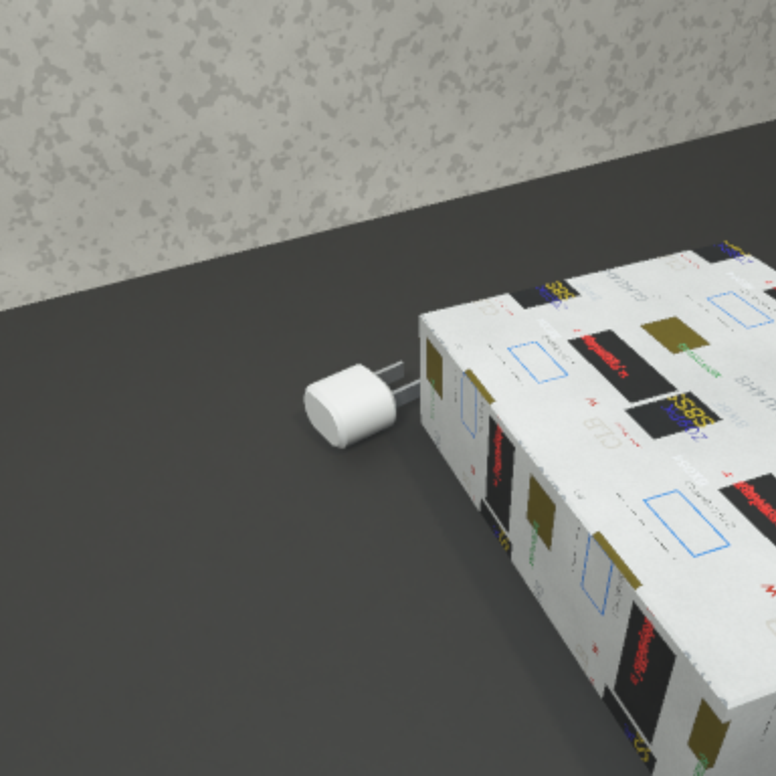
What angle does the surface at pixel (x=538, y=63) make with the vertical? 0 deg
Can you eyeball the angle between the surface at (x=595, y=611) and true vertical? 0 deg
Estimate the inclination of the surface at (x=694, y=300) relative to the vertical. 90 deg
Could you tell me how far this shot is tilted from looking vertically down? 53 deg
